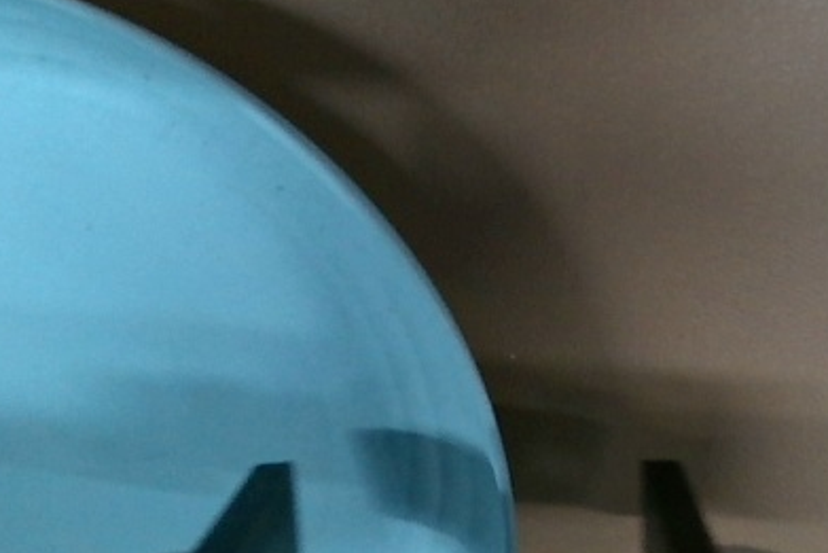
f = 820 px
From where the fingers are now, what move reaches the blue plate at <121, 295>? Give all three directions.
0.068 meters to the left, then 0.040 meters up, then 0.001 meters forward

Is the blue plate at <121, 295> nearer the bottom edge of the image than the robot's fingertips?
no

